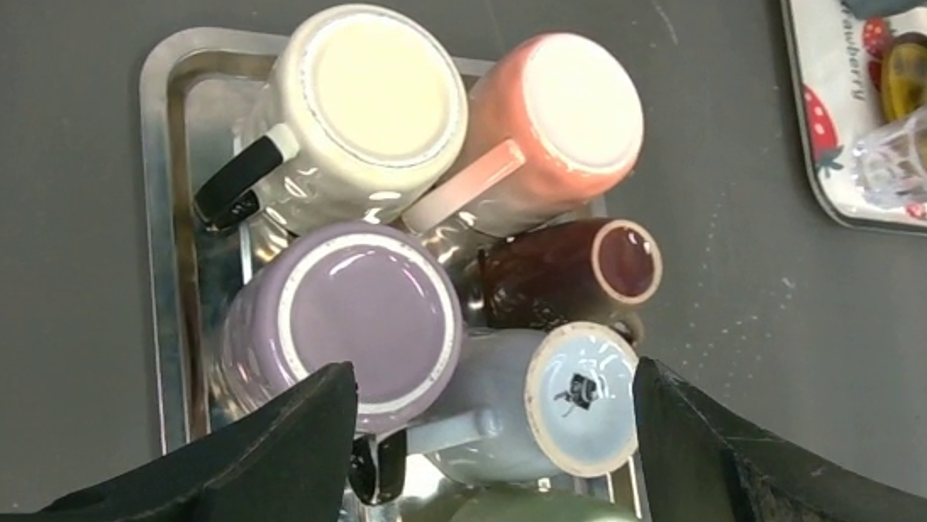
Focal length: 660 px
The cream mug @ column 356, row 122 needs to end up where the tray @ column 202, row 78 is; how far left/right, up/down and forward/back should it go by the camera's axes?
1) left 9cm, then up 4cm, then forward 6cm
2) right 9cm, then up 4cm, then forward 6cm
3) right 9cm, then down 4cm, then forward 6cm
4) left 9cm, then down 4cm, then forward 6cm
1)
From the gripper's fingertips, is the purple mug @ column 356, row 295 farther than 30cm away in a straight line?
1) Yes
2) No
2)
